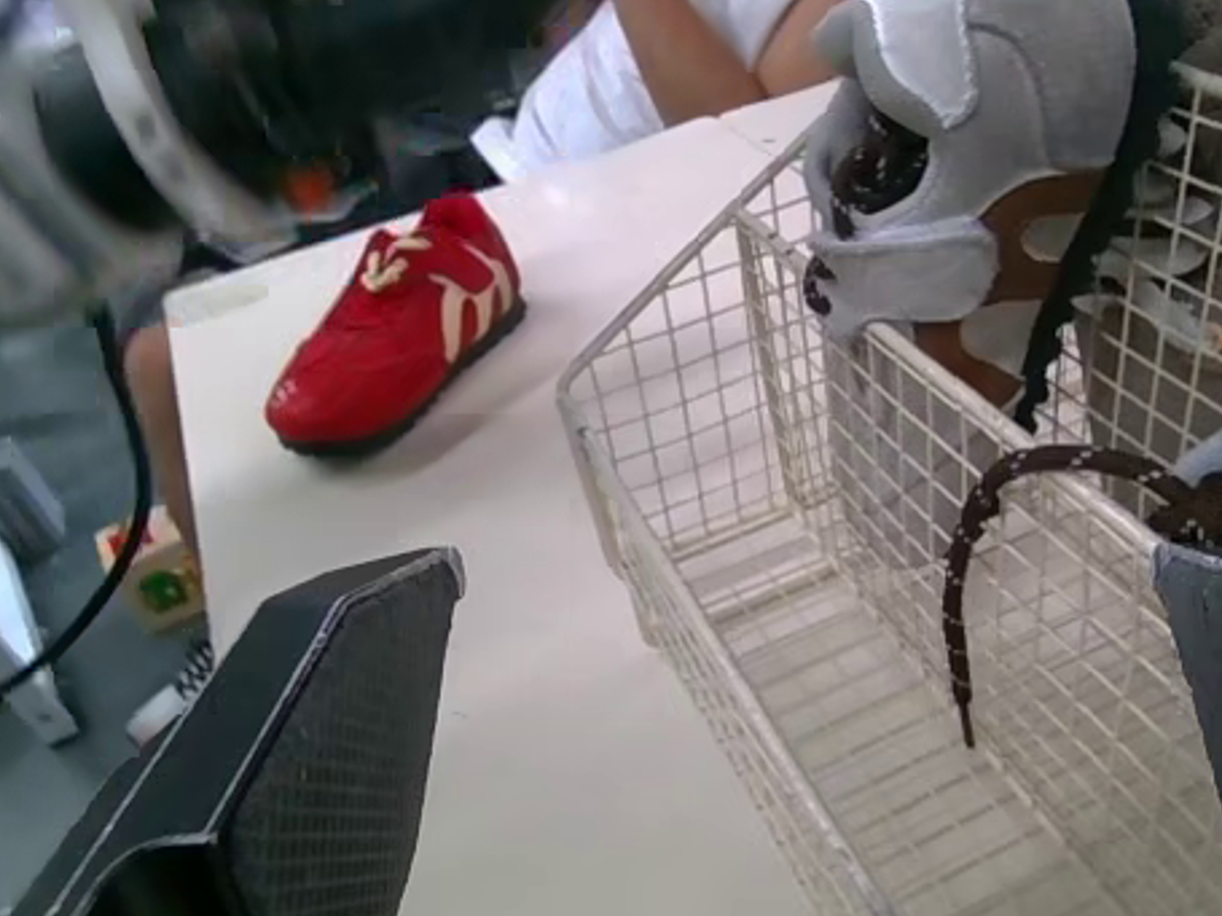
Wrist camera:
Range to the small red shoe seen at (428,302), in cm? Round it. 51 centimetres.
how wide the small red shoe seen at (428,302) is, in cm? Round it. 7 centimetres.
